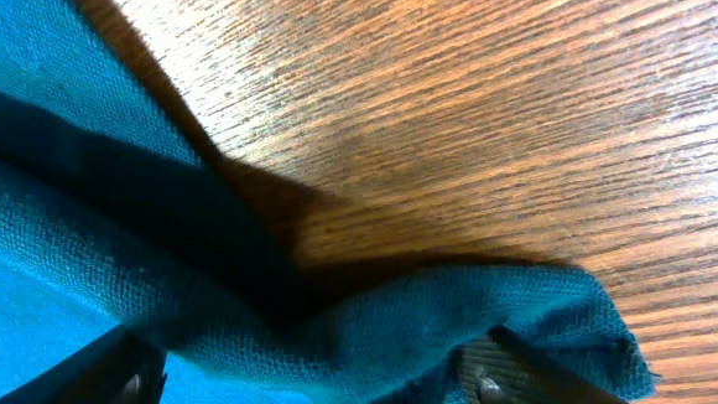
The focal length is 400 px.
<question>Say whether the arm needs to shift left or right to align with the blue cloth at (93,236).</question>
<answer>Left, I think.</answer>
